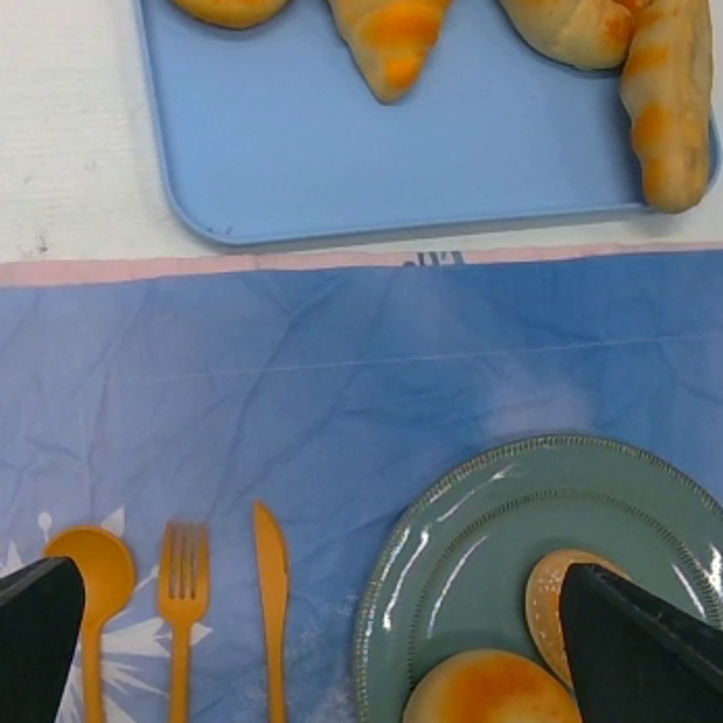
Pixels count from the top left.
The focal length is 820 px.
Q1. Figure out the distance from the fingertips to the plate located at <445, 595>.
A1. 247 millimeters

